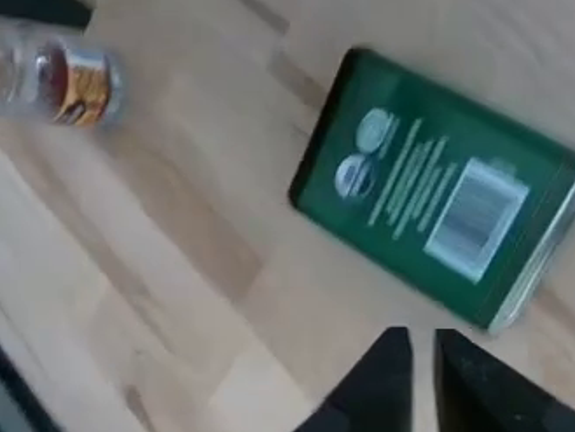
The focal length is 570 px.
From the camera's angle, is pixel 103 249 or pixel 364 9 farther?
pixel 103 249

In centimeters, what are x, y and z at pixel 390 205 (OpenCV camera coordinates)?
(3.1, -0.3, 16.8)

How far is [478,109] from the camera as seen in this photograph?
0.154 metres

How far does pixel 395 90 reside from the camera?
16.7cm

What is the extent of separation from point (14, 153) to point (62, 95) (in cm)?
9.0

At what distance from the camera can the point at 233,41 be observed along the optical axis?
24.2 cm

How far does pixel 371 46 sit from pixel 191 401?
17.5 centimetres

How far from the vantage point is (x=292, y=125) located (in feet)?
0.741

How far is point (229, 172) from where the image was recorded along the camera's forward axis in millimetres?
246

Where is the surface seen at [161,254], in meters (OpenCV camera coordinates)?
(-0.057, 0.018, 0.272)

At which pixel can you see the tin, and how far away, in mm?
[439, 188], 158 mm

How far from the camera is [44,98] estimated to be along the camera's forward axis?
10.23 inches

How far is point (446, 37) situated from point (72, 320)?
0.779 feet

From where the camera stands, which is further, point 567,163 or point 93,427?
point 93,427

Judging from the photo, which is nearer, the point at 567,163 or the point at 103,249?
the point at 567,163

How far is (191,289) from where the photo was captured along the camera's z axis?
0.262 metres

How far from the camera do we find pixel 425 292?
162 mm

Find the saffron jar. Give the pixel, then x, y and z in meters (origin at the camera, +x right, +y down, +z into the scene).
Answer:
[32,72], at (-0.103, -0.058, 0.254)

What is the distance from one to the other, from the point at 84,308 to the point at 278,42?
0.172 metres
